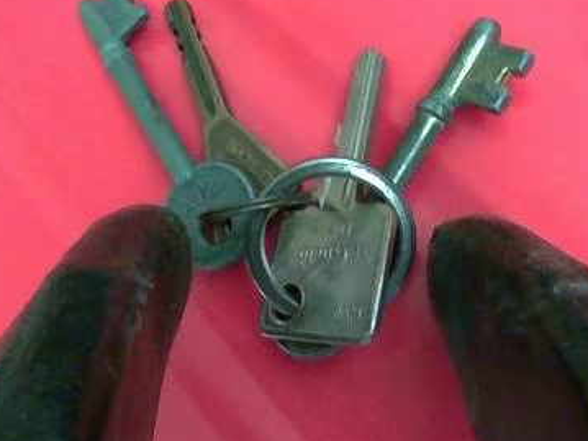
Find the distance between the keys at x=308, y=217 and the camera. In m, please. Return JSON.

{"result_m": 0.110}

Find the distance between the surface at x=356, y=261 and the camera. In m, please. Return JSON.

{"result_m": 0.105}

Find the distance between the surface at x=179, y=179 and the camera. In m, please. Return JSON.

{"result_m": 0.121}

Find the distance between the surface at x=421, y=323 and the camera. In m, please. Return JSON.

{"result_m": 0.109}

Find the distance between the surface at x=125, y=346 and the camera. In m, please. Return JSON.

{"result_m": 0.067}

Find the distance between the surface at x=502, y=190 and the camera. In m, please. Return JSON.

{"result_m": 0.109}

